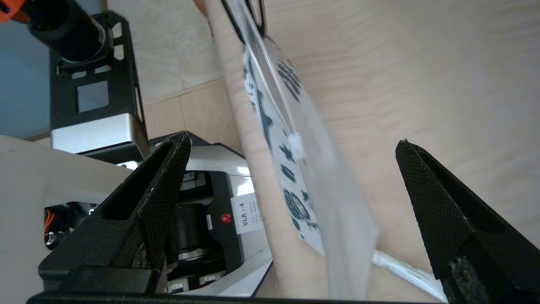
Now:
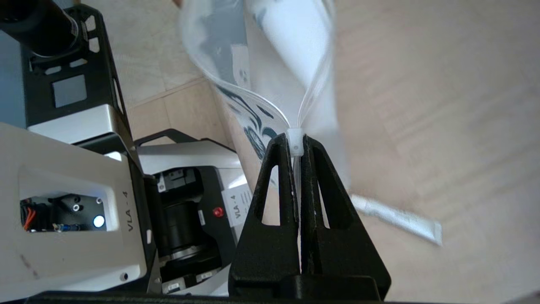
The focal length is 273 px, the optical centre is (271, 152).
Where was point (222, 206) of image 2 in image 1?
[230, 213]
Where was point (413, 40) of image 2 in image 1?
[438, 89]
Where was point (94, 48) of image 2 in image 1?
[119, 55]
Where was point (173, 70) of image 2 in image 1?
[191, 70]
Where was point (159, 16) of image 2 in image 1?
[181, 15]
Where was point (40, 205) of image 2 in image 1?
[58, 207]
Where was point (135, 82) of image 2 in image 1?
[153, 79]
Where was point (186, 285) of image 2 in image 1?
[190, 287]
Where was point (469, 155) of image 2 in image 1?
hidden
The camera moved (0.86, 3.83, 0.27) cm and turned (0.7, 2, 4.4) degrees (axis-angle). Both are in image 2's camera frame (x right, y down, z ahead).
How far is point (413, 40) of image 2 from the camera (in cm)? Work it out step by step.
In image 1: (438, 89)
Lens distortion: small
With the camera's turn undone = (438, 89) rotated by (-0.7, -2, -4.4) degrees = (420, 82)
Disparity in y = 82 - 40 = 42 px
Pixels from centre = 82 - 152 = -70 px
Depth = (focal length · move down - pixels from centre · move ahead) / disparity = (273 · 3.83 - (-70) · 0.27) / 42 = (1045.59 - (-18.9)) / 42 = 1064.49 / 42 = 25.3 cm
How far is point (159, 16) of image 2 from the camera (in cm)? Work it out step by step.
In image 1: (181, 15)
Lens distortion: small
With the camera's turn undone = (181, 15) rotated by (-0.7, -2, -4.4) degrees = (161, 25)
Disparity in y = 25 - 16 = 9 px, too small to triangulate
Estimated depth ≈ 128.6 cm
